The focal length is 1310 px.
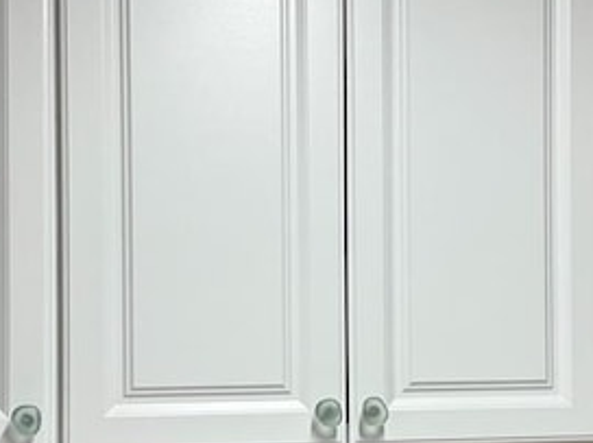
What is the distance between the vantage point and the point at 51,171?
1545 millimetres

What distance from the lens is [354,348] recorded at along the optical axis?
5.24 feet

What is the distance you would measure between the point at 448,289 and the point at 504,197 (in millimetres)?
139

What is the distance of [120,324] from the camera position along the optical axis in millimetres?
1549

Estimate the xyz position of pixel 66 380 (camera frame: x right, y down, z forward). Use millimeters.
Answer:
(-267, 185, 1525)

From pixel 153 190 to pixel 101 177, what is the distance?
0.21ft

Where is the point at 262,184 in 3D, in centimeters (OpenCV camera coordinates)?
(-4, -4, 159)

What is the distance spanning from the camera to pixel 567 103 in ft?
5.49

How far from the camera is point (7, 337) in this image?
1518 mm

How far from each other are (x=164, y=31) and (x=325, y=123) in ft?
0.72

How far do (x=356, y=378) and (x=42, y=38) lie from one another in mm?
546

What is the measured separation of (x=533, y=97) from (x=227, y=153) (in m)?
0.40

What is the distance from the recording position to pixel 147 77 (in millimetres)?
1579

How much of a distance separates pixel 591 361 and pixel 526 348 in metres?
0.09

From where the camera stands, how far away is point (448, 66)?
1651 mm

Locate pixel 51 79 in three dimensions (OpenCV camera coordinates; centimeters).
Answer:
(-28, -16, 156)

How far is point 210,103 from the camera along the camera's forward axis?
159 centimetres

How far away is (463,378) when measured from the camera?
1.62 metres
